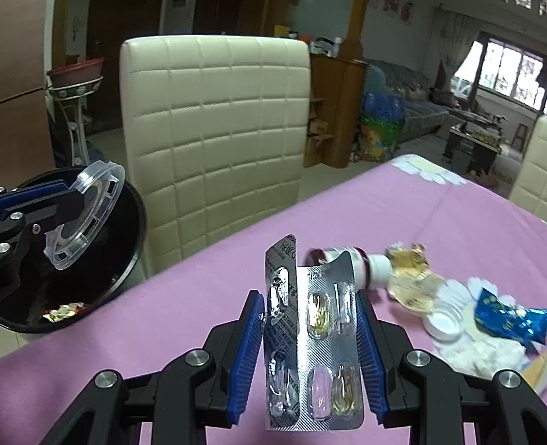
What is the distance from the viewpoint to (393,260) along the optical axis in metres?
0.269

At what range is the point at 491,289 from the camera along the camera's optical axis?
0.270 metres

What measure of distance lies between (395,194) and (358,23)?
2.074 m

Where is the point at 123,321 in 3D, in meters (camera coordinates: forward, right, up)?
(0.213, -0.120, -0.076)

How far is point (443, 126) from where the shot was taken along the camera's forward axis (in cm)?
383.8

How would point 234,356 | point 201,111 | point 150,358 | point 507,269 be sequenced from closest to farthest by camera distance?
point 234,356
point 150,358
point 507,269
point 201,111

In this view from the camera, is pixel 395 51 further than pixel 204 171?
Yes

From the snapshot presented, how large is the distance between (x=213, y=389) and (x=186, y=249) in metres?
0.534

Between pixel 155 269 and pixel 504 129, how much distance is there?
223.71 inches

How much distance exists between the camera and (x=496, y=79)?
12.588 feet

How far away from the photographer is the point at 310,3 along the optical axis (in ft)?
7.483

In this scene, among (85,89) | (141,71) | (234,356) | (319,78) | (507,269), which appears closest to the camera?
(234,356)

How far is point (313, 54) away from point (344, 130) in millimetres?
663

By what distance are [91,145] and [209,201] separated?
259.6cm

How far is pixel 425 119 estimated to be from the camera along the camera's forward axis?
3.292 meters

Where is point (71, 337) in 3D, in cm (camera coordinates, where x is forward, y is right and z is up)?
(19.1, -16.1, -8.7)

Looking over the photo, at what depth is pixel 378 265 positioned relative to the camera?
0.238 metres

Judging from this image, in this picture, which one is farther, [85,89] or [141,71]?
[85,89]

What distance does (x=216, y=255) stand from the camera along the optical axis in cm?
29.1

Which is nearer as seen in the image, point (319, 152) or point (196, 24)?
point (319, 152)

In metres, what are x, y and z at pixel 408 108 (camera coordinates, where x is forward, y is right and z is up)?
(3.237, 1.567, 1.371)

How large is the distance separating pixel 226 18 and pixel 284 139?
321.8cm

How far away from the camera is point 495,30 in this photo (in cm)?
345.2
